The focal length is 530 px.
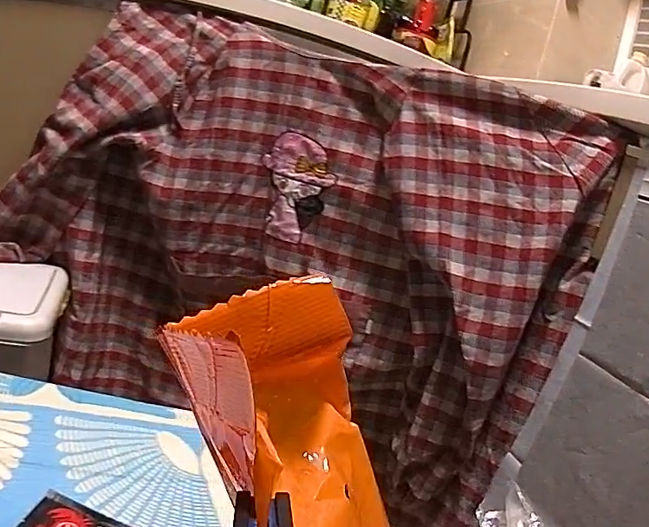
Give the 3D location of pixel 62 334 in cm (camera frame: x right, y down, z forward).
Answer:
(-41.6, 10.1, 77.5)

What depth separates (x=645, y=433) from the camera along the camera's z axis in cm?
45.5

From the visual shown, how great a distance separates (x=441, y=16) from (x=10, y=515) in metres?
1.42

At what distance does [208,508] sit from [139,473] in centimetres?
7.1

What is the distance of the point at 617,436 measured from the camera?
0.49 m

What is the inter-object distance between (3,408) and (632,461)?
0.63 m

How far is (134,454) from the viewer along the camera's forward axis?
44.9cm

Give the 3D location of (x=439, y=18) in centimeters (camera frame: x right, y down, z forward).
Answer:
(31.5, -66.4, 130.3)

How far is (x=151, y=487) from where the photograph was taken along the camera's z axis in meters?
0.42

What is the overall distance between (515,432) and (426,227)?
281 mm

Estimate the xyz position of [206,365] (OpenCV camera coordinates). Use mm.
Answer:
(-26, 22, 115)

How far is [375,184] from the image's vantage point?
71.5 centimetres

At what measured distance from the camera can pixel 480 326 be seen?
0.62 meters

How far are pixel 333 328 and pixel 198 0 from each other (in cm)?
74.8

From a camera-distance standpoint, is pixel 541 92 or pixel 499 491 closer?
pixel 499 491

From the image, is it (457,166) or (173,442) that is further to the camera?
(457,166)

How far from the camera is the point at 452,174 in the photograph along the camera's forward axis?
2.144ft

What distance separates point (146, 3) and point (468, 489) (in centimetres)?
85.2

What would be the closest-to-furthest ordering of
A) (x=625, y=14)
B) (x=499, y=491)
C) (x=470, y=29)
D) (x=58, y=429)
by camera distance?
(x=58, y=429), (x=499, y=491), (x=625, y=14), (x=470, y=29)

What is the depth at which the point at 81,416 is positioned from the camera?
0.46m

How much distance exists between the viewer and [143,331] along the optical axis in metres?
0.85

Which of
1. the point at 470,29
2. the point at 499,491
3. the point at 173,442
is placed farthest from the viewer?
the point at 470,29
